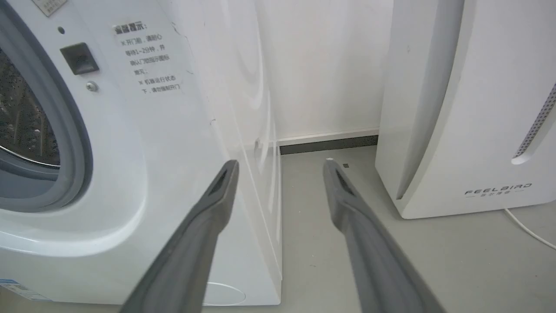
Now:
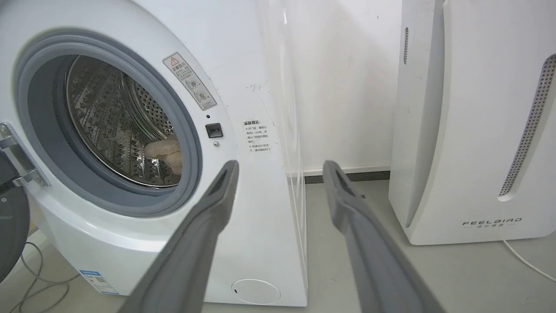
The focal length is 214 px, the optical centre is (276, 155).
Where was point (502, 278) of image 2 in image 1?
[507, 253]
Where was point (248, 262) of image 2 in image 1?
hidden
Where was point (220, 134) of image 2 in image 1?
[93, 67]
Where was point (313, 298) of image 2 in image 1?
[289, 291]
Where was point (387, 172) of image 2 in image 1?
[375, 137]
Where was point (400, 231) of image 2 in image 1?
[389, 204]
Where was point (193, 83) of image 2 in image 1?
out of view
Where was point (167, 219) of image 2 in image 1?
[69, 213]
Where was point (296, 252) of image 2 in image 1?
[257, 249]
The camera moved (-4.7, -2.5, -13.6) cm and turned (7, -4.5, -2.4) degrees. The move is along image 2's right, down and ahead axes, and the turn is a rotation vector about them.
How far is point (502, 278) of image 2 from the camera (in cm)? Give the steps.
Match in image 1: (507, 253)
Lens distortion: too large to triangulate
Depth by eye ≈ 49.5 cm
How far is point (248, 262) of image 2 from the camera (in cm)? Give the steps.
Match in image 1: hidden, so can't triangulate
Depth by eye ≈ 43.5 cm
